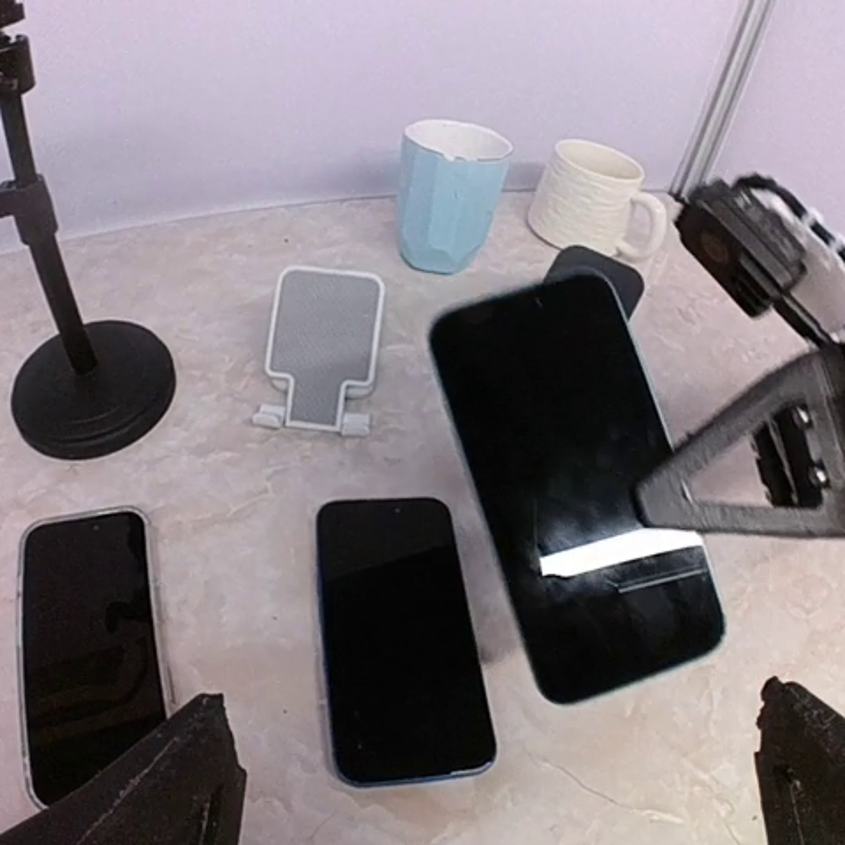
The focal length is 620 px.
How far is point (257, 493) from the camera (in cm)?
32.2
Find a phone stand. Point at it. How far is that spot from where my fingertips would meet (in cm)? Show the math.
Where the fingertips would meet: at (497, 731), depth ≈ 9.4 cm
Phone stand: at (321, 344), depth ≈ 35.4 cm
Forward = object depth - fingertip depth = 35.4 - 9.4 = 26.0 cm
Right of the fingertips ≈ -10.0 cm
Down from the fingertips ≈ -9.7 cm
Total distance = sqrt(forward^2 + right^2 + down^2) = sqrt(26.0^2 + (-10.0)^2 + (-9.7)^2) = 29.5 cm
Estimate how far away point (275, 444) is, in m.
0.347
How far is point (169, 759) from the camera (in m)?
0.071
